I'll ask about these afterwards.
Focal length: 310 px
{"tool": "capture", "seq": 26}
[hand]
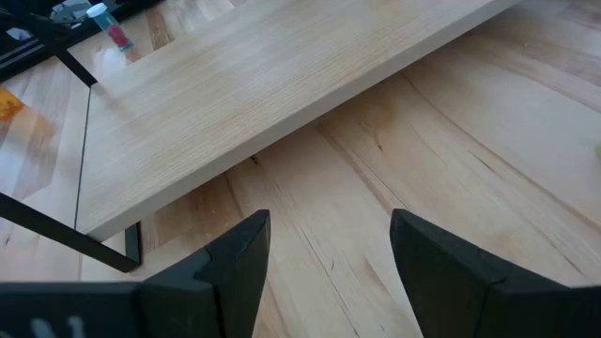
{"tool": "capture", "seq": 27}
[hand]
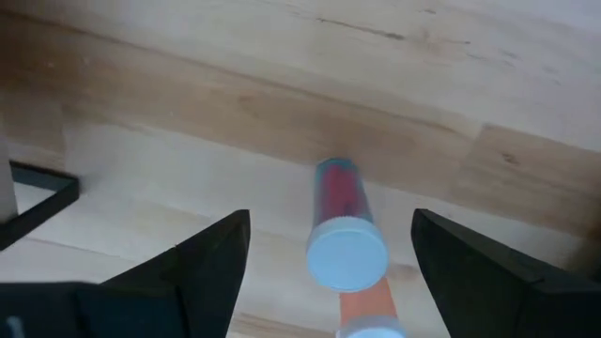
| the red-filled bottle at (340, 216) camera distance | 102 mm |
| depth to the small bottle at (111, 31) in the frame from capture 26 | 504 mm |
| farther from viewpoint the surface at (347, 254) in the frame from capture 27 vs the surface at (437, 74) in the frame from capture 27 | The surface at (437, 74) in the frame from capture 27 |
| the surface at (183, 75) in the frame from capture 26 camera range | 263 mm |
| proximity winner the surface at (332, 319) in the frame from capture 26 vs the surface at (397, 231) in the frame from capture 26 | The surface at (397, 231) in the frame from capture 26 |
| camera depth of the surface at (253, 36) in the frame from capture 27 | 128 mm |
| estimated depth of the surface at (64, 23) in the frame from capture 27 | 130 mm |
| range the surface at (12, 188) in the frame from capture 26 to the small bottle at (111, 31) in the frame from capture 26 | 311 mm |
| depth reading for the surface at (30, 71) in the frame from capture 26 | 596 mm |
